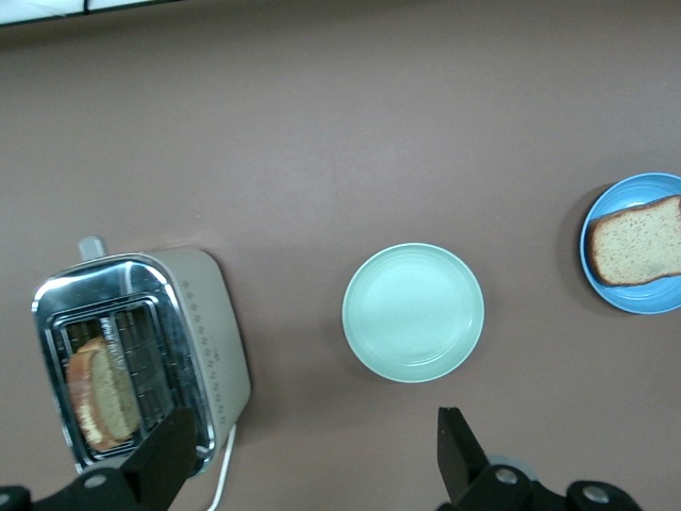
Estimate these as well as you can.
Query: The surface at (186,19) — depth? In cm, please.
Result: 57.0 centimetres or so.
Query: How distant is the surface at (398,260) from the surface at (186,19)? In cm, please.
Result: That's roughly 44.8 centimetres.
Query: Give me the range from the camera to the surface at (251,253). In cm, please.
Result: I'd say 59.4 centimetres.
